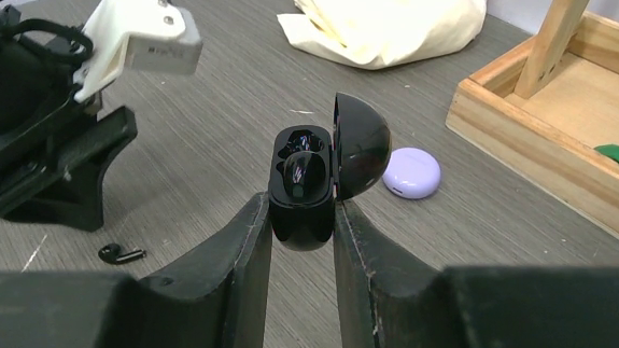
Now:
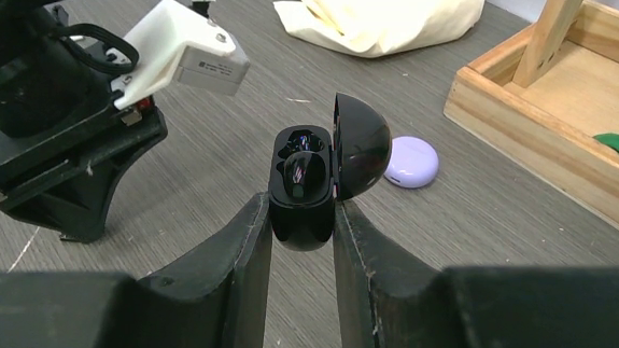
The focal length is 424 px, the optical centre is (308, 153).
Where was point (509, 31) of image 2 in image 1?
[510, 43]
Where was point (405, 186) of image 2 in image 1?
[407, 197]
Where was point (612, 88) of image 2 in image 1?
[613, 100]
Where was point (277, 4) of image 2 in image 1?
[280, 17]
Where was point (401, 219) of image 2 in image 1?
[403, 229]
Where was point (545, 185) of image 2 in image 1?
[547, 196]
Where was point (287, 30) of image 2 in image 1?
[291, 42]
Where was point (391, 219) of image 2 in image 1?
[393, 229]
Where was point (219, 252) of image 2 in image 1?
on the gripper
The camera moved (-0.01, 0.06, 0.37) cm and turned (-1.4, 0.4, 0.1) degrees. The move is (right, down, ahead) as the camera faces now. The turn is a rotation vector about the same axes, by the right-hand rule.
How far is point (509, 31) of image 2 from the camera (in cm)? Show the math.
Match in image 1: (510, 43)
Lens distortion: small
With the camera's turn undone = (510, 43) rotated by (1.4, -0.4, -0.1) degrees = (508, 32)
Parallax in x = 508 − 509 = -1 px, too small to triangulate
Depth by eye ≈ 52.1 cm
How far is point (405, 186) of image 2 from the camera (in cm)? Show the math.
Match in image 1: (407, 197)
Lens distortion: small
With the camera's turn undone = (407, 197) rotated by (1.4, -0.4, -0.1) degrees = (404, 186)
Parallax in x = 404 − 405 = -1 px, too small to triangulate
Depth by eye ≈ 34.5 cm
